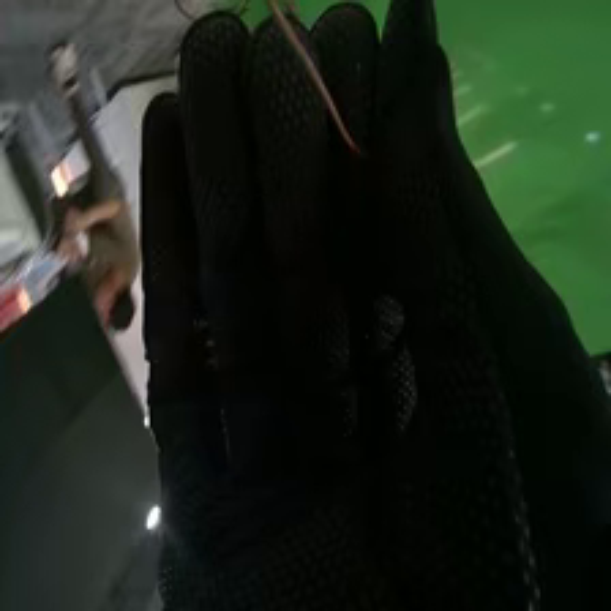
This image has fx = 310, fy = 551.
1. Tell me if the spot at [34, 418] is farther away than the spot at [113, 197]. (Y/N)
N
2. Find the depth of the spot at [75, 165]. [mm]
around 2281 mm
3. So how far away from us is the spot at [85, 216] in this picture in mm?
around 2213 mm
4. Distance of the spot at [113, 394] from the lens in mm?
around 683 mm
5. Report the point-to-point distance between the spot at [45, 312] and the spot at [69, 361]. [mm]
around 70 mm
